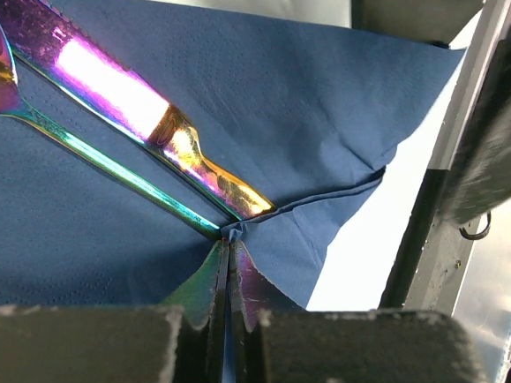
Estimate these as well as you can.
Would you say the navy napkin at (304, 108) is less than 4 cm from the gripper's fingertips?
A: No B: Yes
A
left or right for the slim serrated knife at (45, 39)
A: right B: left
B
